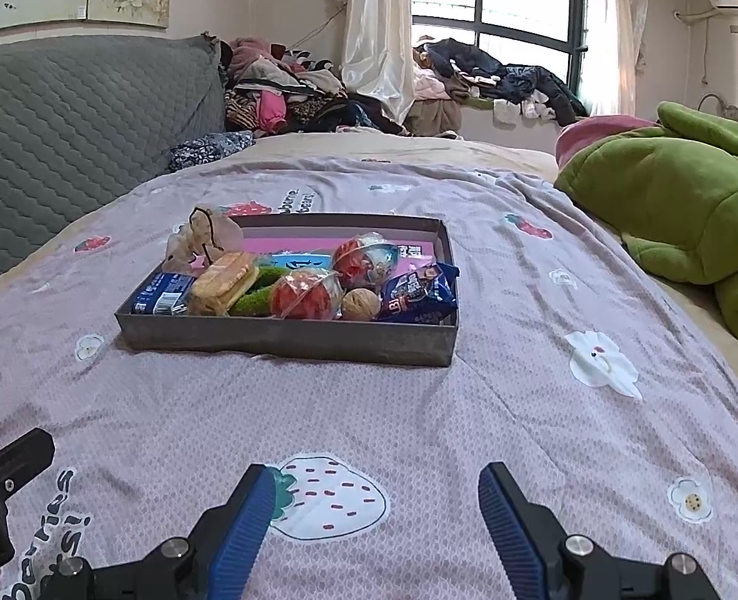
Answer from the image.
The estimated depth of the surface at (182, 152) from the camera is forty-six inches.
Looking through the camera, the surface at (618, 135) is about twenty-four inches away.
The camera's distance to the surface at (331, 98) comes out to seventy-two inches.
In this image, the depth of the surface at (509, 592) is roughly five inches.
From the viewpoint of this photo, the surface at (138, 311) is twelve inches away.
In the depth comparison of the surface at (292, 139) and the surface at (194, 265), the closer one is the surface at (194, 265).
